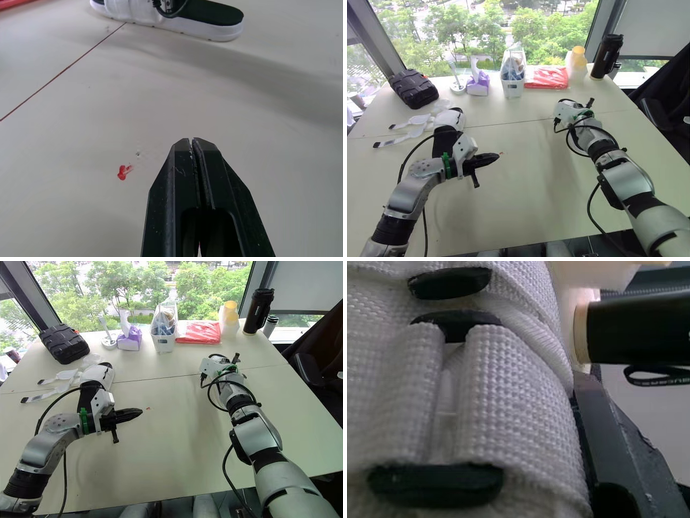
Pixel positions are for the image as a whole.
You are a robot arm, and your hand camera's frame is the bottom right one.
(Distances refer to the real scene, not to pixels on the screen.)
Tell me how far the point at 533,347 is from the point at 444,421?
2.0cm

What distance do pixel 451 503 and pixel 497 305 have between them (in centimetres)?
3.5

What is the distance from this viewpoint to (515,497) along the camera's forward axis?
2.56 inches

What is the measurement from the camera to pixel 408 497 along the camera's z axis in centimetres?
6.3

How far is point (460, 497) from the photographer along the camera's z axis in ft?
0.209

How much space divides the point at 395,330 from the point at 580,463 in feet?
0.123

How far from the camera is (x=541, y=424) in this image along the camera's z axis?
0.204 ft

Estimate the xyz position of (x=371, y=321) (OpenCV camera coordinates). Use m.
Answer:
(-0.025, -0.012, 0.066)

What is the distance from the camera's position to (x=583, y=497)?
0.212 feet

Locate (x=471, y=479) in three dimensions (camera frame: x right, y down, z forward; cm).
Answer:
(-0.7, 1.4, 6.3)

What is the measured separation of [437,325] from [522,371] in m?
0.016

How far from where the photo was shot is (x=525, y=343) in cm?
6.7

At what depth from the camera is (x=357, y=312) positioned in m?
0.066

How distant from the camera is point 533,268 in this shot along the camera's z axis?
0.257 feet
